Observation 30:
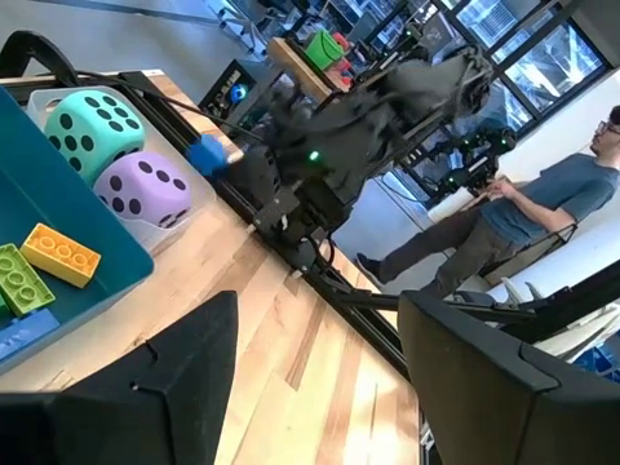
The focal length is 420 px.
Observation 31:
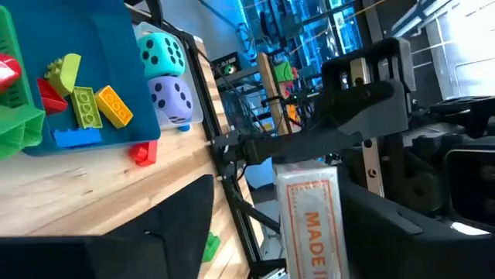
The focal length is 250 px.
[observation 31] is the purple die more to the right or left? left
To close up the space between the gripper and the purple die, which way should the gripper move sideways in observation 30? left
